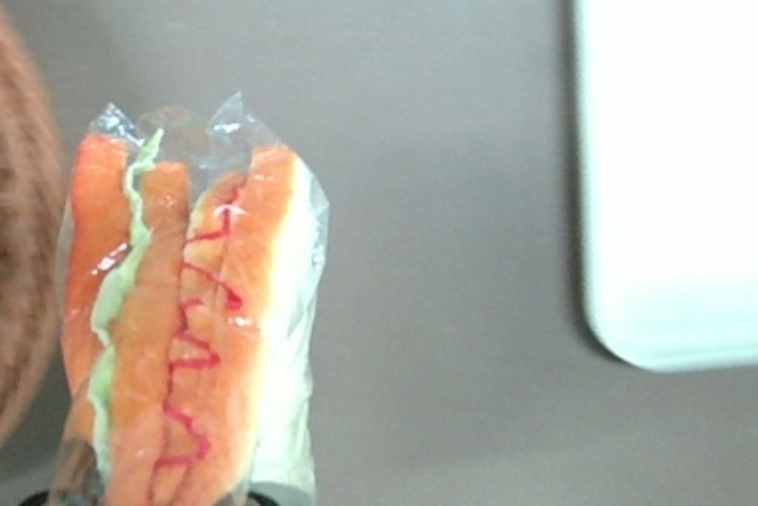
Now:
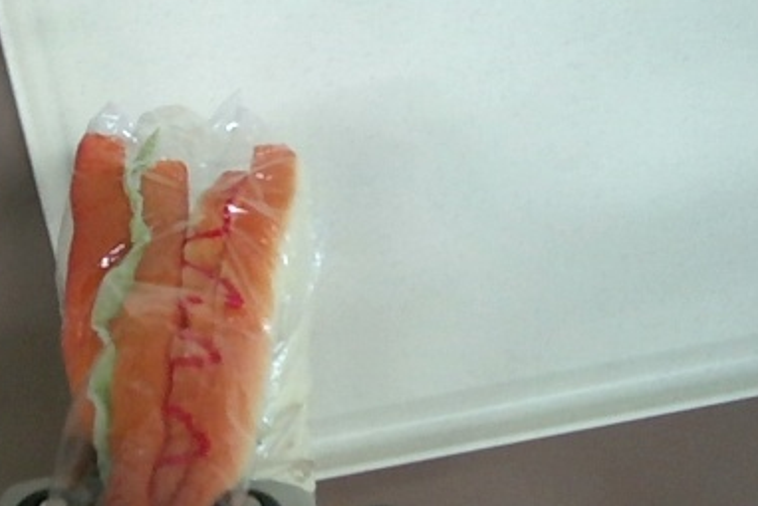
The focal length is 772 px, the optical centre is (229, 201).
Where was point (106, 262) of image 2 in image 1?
moved
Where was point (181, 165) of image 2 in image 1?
moved
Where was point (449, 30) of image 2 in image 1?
out of view
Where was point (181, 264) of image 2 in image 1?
moved
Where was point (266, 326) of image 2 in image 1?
moved
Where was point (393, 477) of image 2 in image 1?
out of view
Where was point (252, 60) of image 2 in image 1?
[750, 12]
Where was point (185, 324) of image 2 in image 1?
moved
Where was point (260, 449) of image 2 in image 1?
moved
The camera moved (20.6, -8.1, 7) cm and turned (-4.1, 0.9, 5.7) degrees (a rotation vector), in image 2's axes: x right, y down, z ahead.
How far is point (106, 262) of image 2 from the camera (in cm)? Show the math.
In image 1: it moved, so can't triangulate
Depth ≈ 15.2 cm
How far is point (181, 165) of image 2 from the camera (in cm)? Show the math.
In image 1: it moved, so can't triangulate
Depth ≈ 17.6 cm
